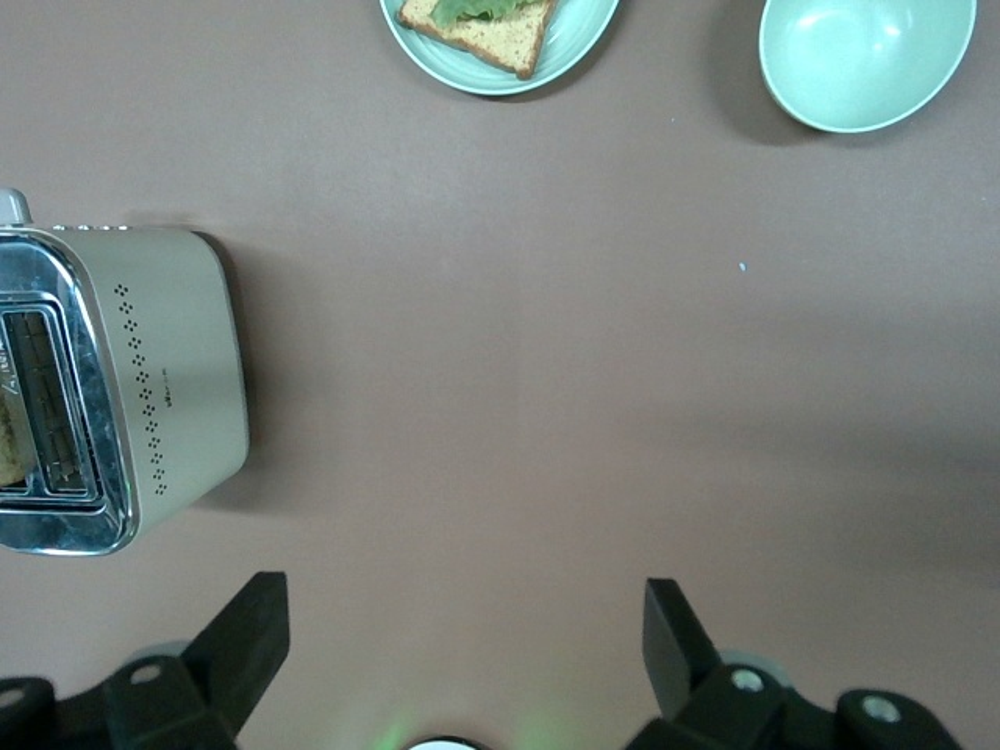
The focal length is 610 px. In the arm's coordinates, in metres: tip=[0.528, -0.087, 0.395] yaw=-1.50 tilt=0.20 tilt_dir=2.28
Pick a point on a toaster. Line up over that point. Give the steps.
Toaster: pixel (111, 405)
Going straight down, the gripper lands at: (562, 360)
Offset right in the image ≈ -0.312 m
Offset up in the image ≈ -0.005 m
Image right, in the arm's axes = (cos(yaw), sin(yaw)) = (cos(-1.50), sin(-1.50)) = (0.071, -0.997)
Image up, in the arm's axes = (-sin(yaw), cos(yaw)) = (0.997, 0.071)
Move = offset right × image right + offset up × image up = -0.312 × (0.071, -0.997) + (-0.005) × (0.997, 0.071) = (-0.027, 0.311) m
Goal = tip + move = (0.528, -0.087) + (-0.027, 0.311) = (0.501, 0.224) m
Length of the move = √((-0.027)² + 0.311²) = 0.312 m
Lined up to begin with (within 0.02 m)? 0.312 ≥ 0.02, so no
